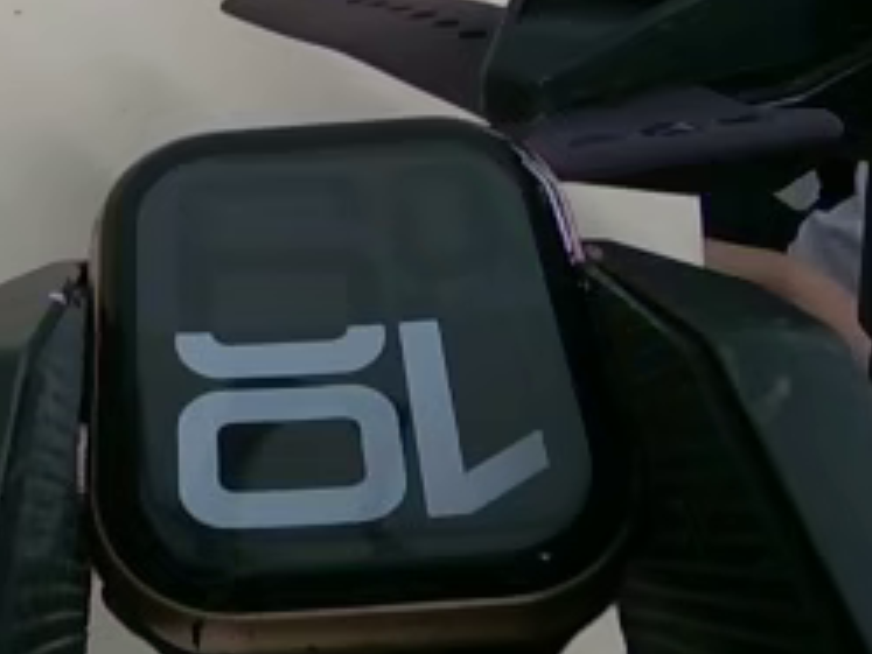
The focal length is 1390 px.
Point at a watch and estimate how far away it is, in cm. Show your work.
Location: (355, 463)
Edges: (96, 561), (614, 561)
Size in the image = 614 - 96 = 518 px
Physical size: about 3.1 cm
Distance = focal length * physical size / size in the image = 1390 * 3.1 / 518 = 8.3 cm
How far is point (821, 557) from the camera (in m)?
0.061
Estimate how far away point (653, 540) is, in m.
0.084
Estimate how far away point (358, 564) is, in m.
0.082
